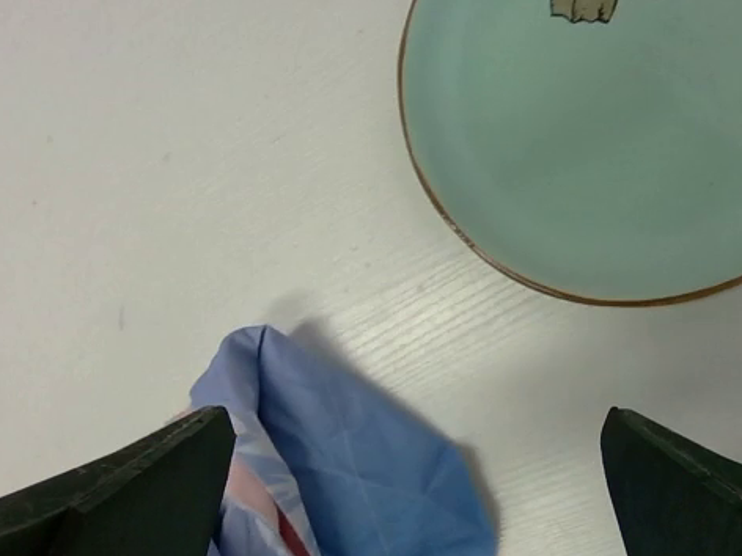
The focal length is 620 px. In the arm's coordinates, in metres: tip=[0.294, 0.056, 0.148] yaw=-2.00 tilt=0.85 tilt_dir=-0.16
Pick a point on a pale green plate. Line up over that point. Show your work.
Pale green plate: at (654, 134)
Where the gripper would land: (508, 362)
Error right in the picture ≈ 0.063 m
Error up in the picture ≈ 0.099 m
Picture right, in the arm's axes = (cos(yaw), sin(yaw)) = (cos(-2.00), sin(-2.00)) = (-0.416, -0.909)
Picture up, in the arm's axes = (-sin(yaw), cos(yaw)) = (0.909, -0.416)
Move = error right × picture right + error up × picture up = 0.063 × (-0.416, -0.909) + 0.099 × (0.909, -0.416) = (0.064, -0.098) m
Goal = tip + move = (0.294, 0.056) + (0.064, -0.098) = (0.358, -0.042) m
Length of the move = √(0.064² + (-0.098)²) = 0.117 m
Lined up before moving (within 0.02 m)? 0.117 ≥ 0.02, so no
